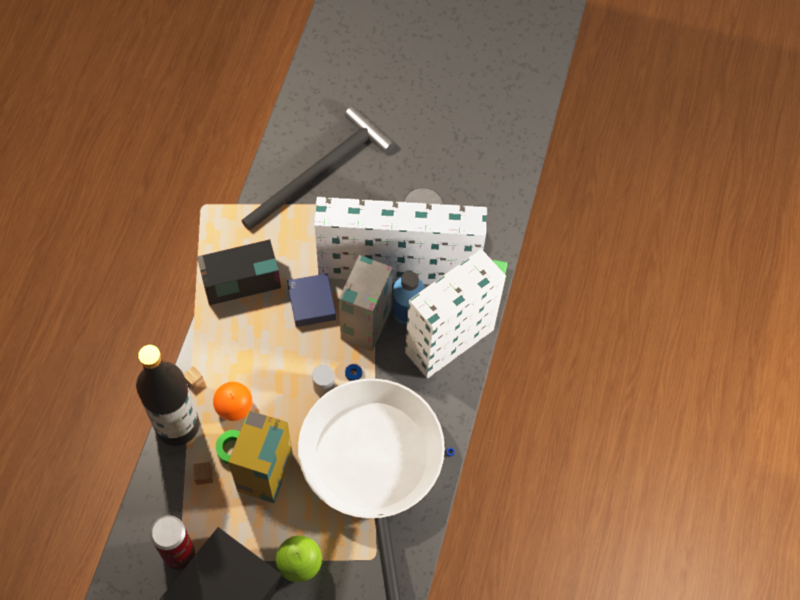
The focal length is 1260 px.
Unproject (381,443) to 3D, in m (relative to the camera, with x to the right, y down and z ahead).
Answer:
(-0.031, 0.241, 2.111)

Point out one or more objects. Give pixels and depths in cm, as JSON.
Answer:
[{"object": "bottle", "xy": [404, 294], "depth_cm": 212.2}, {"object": "box", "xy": [453, 313], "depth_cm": 198.8}]

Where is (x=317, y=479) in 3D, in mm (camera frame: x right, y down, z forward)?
(-136, 295, 2069)

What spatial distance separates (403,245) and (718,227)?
118.5cm

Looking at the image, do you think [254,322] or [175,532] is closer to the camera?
[175,532]

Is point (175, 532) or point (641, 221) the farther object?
point (641, 221)

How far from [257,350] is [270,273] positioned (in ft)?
0.446

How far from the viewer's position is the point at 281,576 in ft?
6.460

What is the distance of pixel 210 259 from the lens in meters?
2.176

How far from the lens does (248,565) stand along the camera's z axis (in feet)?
6.454

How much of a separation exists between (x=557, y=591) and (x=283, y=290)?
91.9 centimetres

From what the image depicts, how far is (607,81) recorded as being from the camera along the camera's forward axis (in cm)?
319.8

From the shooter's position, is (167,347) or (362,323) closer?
(362,323)

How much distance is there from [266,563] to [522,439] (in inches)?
37.30

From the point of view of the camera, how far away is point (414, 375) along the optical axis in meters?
2.170

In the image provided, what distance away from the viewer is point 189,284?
292.3 centimetres

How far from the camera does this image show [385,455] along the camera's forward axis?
6.897 ft

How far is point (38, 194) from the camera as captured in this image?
118.75 inches
